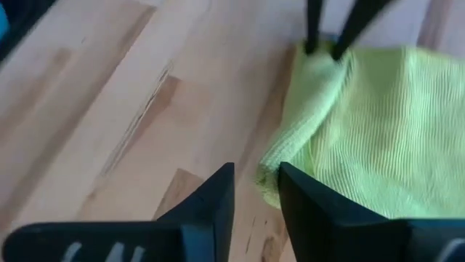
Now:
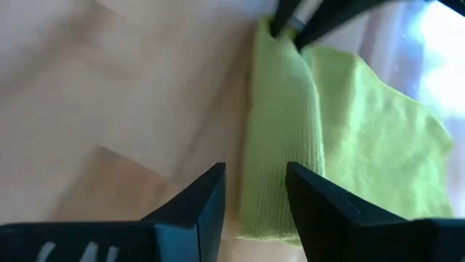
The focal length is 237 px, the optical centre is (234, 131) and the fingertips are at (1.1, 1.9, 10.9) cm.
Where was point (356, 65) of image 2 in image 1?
[407, 55]
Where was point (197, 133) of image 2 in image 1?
[245, 151]
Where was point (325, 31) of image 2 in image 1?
[356, 34]
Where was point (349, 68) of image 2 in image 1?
[399, 60]
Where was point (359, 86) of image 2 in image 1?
[415, 76]
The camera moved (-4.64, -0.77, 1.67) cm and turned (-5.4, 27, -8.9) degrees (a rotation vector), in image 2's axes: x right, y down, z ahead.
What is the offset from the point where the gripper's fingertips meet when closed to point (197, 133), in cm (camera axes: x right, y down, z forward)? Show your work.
In image 1: (245, 151)
Lens distortion: small
Without the rotation = (245, 151) rotated by (5.4, -27, 8.9) degrees = (126, 121)
Shift in x = 126 − 197 = -71 px
Pixels from centre = 126 − 234 = -108 px
Depth = (focal length × move right − pixels from centre × move ahead) / shift = (237 × (-4.64) − (-108) × 1.67) / (-71) = (-1099.68 − (-180.36)) / (-71) = -919.32 / (-71) = 12.9 cm
Right of the camera = (x − centre x) × depth / focal length = (197 − 234) × 12.9 / 237 = -2.0 cm
Down from the camera = (y − centre y) × depth / focal length = (133 − 131) × 12.9 / 237 = 0.1 cm
From the fingertips = (right, down, depth) − fingertips = (-2.0, 0.1, 12.9) − (1.1, 1.9, 10.9) = (-3.1, -1.8, 2.0) cm
Between the fingers? no
